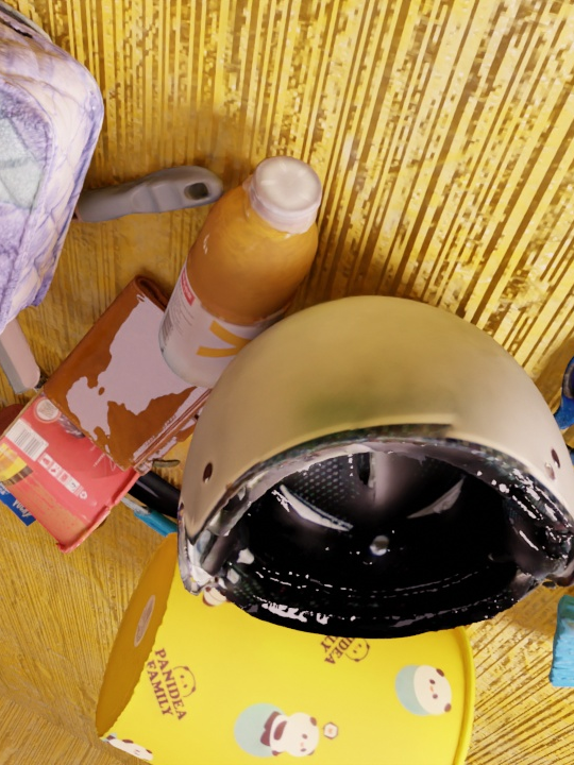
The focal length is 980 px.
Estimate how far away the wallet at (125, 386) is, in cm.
71.1
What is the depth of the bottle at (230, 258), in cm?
57.6
